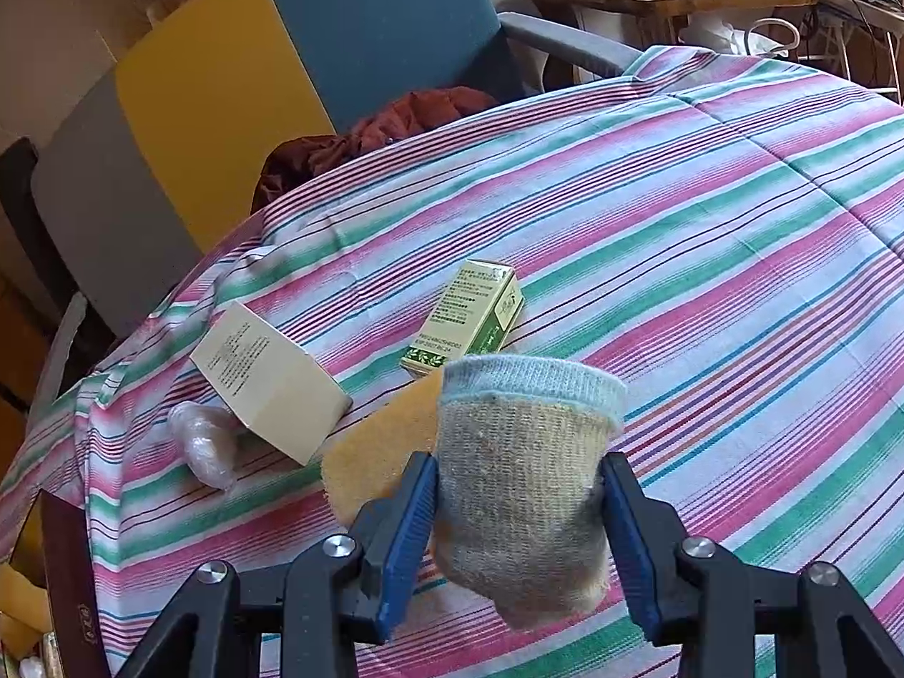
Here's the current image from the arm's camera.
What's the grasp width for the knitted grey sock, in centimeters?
4.2

